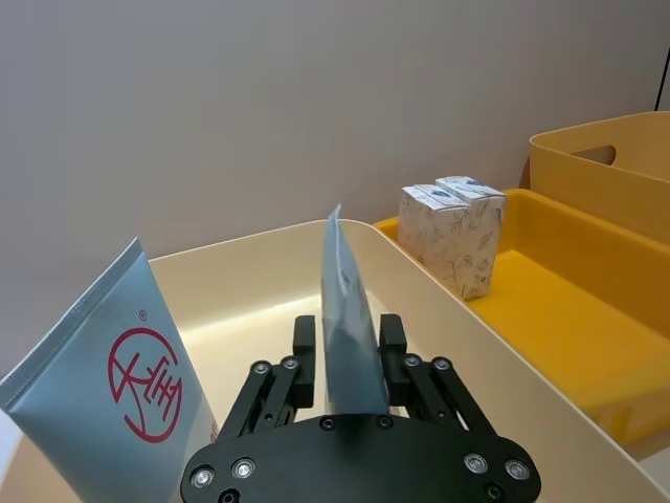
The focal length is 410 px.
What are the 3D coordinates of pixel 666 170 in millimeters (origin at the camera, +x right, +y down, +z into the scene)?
(386, -96, 474)

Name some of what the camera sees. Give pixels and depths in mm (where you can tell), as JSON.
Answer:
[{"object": "red circle logo", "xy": [114, 367], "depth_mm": 123}, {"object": "tube", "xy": [347, 324]}]

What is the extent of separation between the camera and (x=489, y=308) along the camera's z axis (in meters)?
0.368

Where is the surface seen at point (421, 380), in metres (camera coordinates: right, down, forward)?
(0.032, 0.046, 0.149)

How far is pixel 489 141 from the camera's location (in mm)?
420

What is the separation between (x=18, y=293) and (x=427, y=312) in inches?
13.05

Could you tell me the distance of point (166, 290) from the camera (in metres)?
0.363

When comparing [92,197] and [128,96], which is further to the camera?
[92,197]

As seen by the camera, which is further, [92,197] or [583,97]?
[583,97]

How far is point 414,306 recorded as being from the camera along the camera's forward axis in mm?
316

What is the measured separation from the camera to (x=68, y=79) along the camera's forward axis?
290 millimetres

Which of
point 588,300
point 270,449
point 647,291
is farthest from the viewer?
point 588,300

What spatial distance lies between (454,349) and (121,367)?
0.204 m

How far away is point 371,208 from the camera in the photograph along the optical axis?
0.409 m

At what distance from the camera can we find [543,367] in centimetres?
30.4

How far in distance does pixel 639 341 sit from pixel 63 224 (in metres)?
0.462

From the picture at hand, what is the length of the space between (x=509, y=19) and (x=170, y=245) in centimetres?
36.8

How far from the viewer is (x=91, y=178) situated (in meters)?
0.321
